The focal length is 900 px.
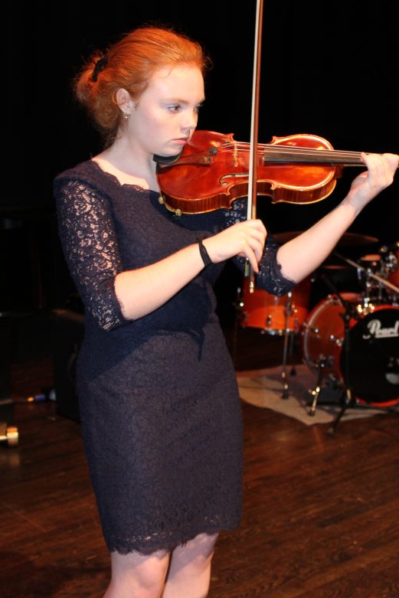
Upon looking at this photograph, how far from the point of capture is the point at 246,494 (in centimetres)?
350

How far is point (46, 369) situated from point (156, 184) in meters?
3.53

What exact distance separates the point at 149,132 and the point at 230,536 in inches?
70.6

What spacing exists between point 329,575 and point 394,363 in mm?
1837

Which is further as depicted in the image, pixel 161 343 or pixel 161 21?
pixel 161 21

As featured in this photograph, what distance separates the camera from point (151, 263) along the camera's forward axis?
181 cm

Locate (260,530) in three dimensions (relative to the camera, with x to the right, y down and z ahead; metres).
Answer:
(0.21, 0.81, 3.19)

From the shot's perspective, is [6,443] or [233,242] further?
[6,443]

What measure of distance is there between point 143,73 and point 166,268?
1.38 ft

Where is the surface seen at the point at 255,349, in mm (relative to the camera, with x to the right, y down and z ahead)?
(355, 321, 5749)

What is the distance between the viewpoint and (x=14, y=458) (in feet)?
12.7

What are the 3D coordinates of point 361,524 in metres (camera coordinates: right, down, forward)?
(0.58, 0.81, 3.26)

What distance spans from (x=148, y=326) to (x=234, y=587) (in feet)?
4.26

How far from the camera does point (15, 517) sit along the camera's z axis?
10.8ft

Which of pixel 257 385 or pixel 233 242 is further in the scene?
pixel 257 385

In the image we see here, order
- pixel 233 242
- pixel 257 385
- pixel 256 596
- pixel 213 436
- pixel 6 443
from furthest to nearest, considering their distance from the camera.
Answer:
1. pixel 257 385
2. pixel 6 443
3. pixel 256 596
4. pixel 213 436
5. pixel 233 242

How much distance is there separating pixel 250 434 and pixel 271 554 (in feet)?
3.89

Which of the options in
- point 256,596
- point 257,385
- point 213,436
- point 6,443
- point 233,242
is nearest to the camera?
point 233,242

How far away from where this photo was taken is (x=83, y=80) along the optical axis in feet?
6.36

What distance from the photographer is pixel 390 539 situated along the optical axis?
314 cm

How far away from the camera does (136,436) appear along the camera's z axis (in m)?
1.81

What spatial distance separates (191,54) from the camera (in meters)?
1.82

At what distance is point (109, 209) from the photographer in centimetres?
180
